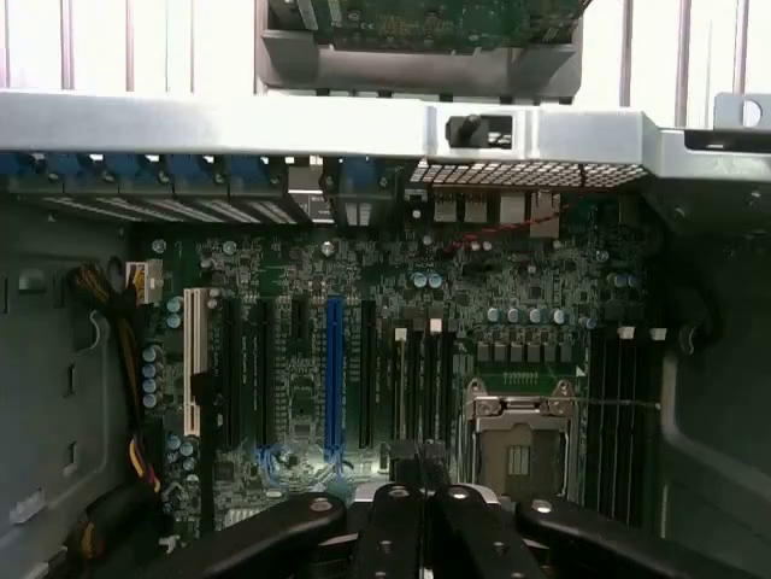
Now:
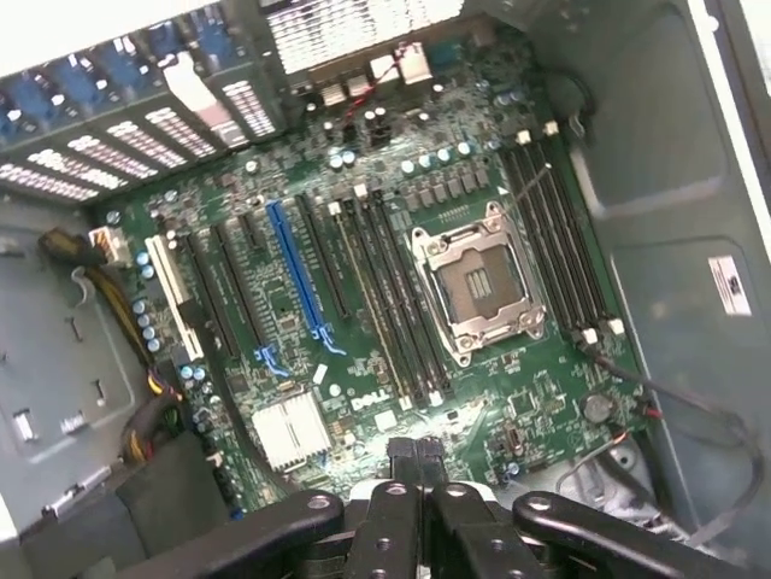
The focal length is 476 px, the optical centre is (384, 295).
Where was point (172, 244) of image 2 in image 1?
[212, 302]
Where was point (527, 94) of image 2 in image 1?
[643, 282]
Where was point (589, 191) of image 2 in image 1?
[669, 405]
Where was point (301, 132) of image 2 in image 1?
[394, 232]
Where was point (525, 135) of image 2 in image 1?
[630, 331]
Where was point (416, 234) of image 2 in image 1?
[473, 385]
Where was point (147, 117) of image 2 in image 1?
[244, 201]
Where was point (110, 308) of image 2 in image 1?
[118, 349]
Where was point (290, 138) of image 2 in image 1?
[380, 234]
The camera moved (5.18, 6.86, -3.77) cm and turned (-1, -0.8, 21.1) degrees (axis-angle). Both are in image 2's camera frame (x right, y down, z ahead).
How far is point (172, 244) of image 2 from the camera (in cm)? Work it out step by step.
Match in image 1: (212, 302)
Lens distortion: small
Corrected for the turn = (212, 302) rotated by (1, 0.8, -21.1) degrees = (232, 354)
Shift in y = 354 - 244 = 110 px
Pixels from centre = 354 - 295 = 59 px
Depth = (focal length · move down - pixels from centre · move ahead) / shift = (476 · 6.86 - 59 · (-3.77)) / 110 = (3265.36 - (-222.43)) / 110 = 3487.79 / 110 = 31.7 cm
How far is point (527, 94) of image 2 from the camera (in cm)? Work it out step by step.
Match in image 1: (643, 282)
Lens distortion: small
Corrected for the turn = (643, 282) rotated by (1, 0.8, -21.1) degrees = (628, 179)
Shift in x = 628 - 527 = 101 px
Pixels from centre = 628 - 384 = 244 px
Depth = (focal length · move right - pixels from centre · move ahead) / shift = (476 · 5.18 - 244 · (-3.77)) / 101 = (2465.68 - (-919.88)) / 101 = 3385.56 / 101 = 33.5 cm
